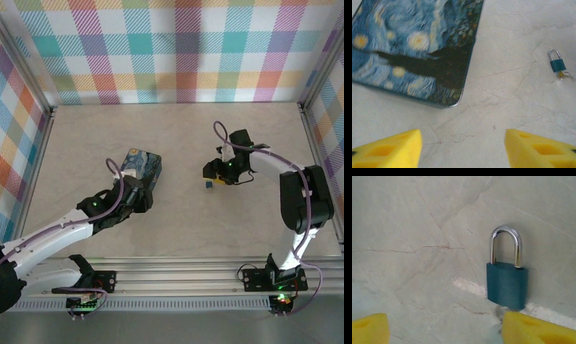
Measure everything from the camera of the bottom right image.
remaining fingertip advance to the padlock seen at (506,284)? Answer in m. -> 0.031 metres along the approach axis.
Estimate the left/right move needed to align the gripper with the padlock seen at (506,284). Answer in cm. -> Approximately 3.7 centimetres to the right.
